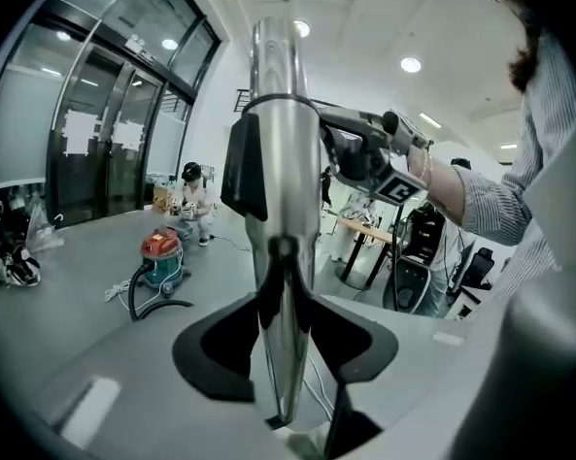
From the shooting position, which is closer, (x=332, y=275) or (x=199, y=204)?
(x=199, y=204)

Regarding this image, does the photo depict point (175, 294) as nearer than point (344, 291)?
Yes

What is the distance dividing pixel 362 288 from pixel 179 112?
4911mm

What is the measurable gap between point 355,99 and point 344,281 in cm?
506.7

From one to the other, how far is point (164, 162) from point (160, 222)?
1.533 m

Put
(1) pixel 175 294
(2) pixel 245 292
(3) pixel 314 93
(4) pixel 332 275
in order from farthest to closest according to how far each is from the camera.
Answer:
(3) pixel 314 93 → (4) pixel 332 275 → (2) pixel 245 292 → (1) pixel 175 294

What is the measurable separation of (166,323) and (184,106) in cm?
414.8

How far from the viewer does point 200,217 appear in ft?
5.236

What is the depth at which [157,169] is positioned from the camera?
7.487 ft

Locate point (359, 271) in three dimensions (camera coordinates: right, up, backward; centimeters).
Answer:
(123.0, -70.9, -234.0)

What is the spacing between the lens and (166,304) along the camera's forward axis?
0.688 metres

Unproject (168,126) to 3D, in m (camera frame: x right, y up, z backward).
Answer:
(-2.463, 2.148, -2.117)

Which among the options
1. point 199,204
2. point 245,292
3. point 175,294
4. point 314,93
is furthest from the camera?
point 314,93

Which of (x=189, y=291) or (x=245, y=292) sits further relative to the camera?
(x=245, y=292)

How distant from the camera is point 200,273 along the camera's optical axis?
1.273m

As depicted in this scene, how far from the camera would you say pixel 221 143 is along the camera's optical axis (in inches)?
148.60

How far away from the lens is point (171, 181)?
2582 millimetres

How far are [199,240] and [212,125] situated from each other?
3.248 meters

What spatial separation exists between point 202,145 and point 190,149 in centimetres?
43.5

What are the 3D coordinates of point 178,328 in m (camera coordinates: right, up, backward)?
(-0.691, -0.635, -0.696)

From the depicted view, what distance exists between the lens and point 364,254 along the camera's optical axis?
3288mm

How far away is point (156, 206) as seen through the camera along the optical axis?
226.5 centimetres

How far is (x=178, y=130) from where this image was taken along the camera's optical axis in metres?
2.403
